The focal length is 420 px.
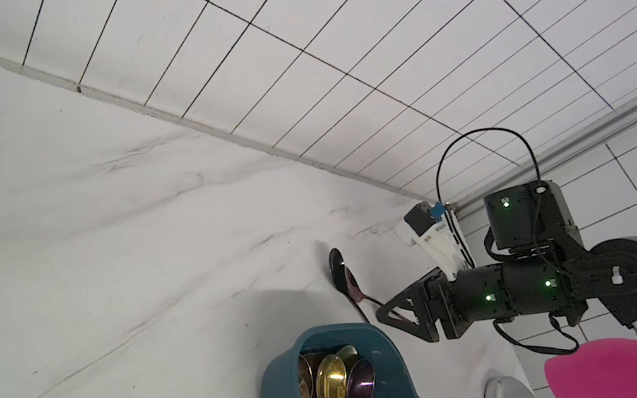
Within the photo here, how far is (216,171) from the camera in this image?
0.499m

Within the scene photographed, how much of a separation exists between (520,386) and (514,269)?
1.228 ft

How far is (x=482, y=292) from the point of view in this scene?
0.471 metres

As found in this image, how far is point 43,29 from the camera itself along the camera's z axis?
14.02 inches

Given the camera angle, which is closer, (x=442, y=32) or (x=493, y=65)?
(x=442, y=32)

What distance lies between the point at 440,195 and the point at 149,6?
2.190 ft

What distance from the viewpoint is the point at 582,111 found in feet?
2.627

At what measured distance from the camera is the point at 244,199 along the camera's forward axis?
1.679ft

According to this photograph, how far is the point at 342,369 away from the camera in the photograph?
44.1 cm

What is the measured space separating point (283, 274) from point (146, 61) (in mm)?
268

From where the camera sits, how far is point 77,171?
1.182ft

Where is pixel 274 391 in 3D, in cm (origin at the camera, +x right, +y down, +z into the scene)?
(-4.1, 15.9, 37.1)

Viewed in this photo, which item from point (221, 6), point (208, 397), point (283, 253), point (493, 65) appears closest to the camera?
point (208, 397)

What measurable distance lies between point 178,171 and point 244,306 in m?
0.156

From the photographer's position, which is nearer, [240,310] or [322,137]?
[240,310]

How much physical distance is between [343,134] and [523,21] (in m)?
0.242

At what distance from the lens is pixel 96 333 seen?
306mm

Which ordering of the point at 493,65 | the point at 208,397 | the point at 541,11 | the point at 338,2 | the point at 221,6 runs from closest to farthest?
the point at 208,397 → the point at 221,6 → the point at 338,2 → the point at 541,11 → the point at 493,65

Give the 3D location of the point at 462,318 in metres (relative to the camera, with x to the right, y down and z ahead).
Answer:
(0.144, 0.119, 0.487)

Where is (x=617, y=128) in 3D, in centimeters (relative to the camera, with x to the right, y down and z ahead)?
(47.1, -10.6, 81.5)

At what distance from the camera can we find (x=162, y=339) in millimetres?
347

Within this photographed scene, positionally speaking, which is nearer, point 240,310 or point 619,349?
point 240,310

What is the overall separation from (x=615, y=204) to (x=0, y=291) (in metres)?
0.879
